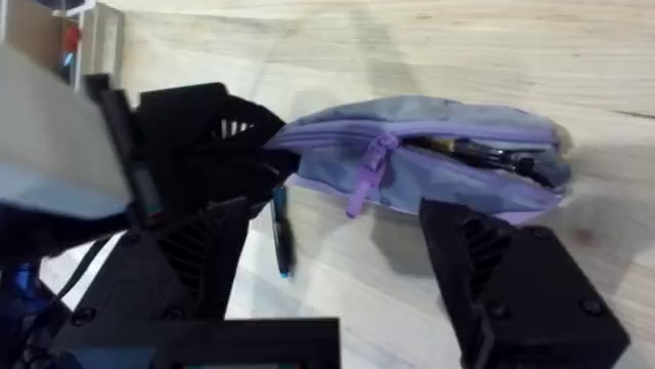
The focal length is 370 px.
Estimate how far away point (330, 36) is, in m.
0.373
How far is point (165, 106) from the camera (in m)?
0.226
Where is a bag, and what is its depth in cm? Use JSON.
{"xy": [430, 175], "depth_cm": 22.5}
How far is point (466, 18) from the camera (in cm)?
30.2
